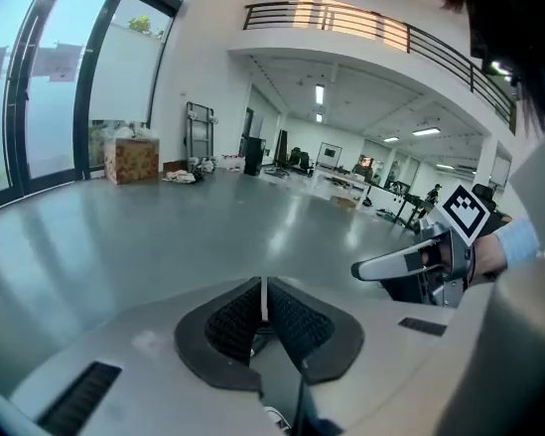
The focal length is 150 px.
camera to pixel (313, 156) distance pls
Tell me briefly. Close to 22.1 feet.
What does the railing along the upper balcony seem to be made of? The railing seems to be made of dark metal.
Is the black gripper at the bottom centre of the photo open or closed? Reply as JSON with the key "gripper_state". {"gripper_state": "closed"}
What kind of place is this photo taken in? It is a large indoor workspace with a smooth, shiny grey floor and a balcony above.
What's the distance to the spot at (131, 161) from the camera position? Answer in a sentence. I'd estimate 3.9 feet.
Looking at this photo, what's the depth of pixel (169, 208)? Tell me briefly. Close to 3.5 feet.
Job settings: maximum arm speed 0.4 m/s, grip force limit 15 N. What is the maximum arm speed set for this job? 0.4 m/s
